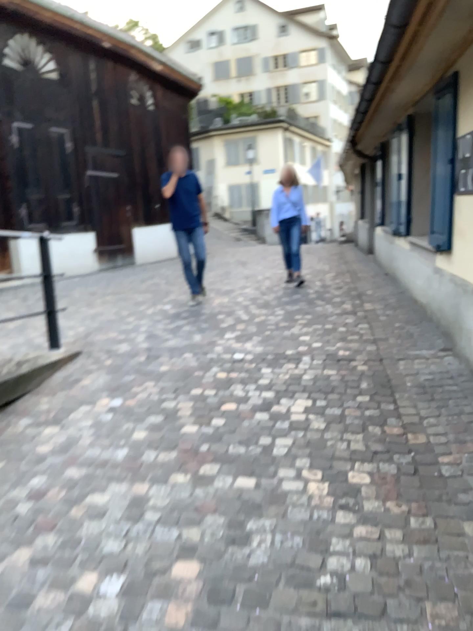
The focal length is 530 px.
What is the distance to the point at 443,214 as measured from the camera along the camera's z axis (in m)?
4.10

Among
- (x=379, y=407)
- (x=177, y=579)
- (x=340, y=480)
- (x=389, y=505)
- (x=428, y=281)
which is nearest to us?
(x=177, y=579)

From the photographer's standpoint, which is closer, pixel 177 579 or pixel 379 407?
pixel 177 579

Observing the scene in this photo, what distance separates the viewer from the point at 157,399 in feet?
11.2

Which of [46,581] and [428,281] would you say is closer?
[46,581]

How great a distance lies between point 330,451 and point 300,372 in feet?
3.72

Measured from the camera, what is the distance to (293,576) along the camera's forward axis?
186 cm

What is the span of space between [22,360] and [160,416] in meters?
1.63

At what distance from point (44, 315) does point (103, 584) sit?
2957 millimetres

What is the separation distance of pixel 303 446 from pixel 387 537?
77cm

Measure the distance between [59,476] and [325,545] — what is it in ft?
4.41

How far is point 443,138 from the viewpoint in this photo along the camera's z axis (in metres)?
4.04

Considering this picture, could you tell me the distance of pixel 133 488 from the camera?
245 centimetres

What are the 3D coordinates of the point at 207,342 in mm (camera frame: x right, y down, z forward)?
(-245, 293, 4570)

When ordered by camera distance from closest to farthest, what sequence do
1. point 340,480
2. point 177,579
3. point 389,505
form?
point 177,579, point 389,505, point 340,480

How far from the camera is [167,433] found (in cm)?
296

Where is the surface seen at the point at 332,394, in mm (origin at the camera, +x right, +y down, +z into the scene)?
(611, 539, 3336)

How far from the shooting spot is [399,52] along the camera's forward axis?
3.73m

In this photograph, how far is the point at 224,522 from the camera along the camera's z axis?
217 cm

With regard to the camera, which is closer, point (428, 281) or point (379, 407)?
point (379, 407)

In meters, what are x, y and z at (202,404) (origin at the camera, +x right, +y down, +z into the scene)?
(-0.21, 0.60, 3.32)

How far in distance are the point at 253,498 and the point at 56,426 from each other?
1400mm

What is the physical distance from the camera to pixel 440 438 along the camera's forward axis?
2.69 m
